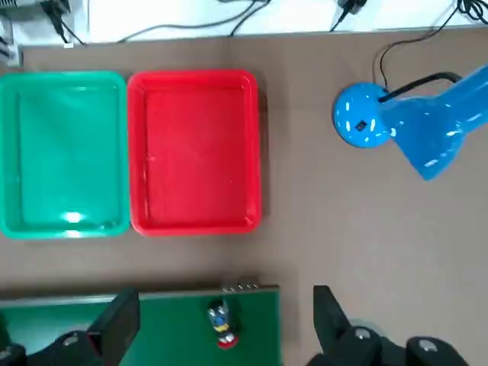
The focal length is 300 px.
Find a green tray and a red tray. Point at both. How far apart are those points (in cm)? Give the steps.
Green tray: at (65, 174), depth ≈ 61.6 cm
Red tray: at (195, 169), depth ≈ 62.3 cm
Offset in the image plane ≈ 27.4 cm
Depth offset = 62.3 − 61.6 = 0.7 cm
Total distance = √(offset in the image plane² + depth offset²) = √(27.4² + 0.7²) = 27.4 cm
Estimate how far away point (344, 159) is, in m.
0.636
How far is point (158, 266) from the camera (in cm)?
62.3
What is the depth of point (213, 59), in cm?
62.7
